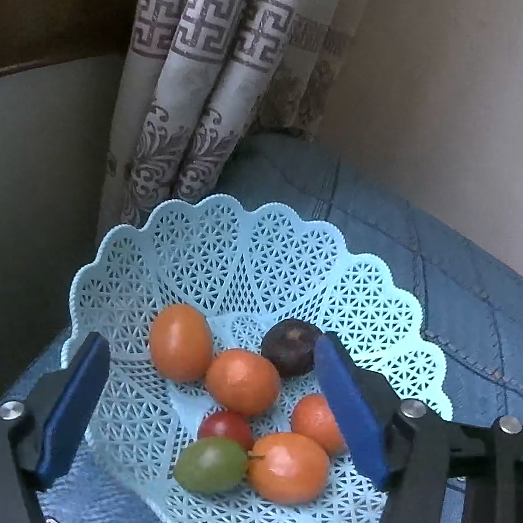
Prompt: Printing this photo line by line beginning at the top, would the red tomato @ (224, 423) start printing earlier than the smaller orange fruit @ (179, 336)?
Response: no

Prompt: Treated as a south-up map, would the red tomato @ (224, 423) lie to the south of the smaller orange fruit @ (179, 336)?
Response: no

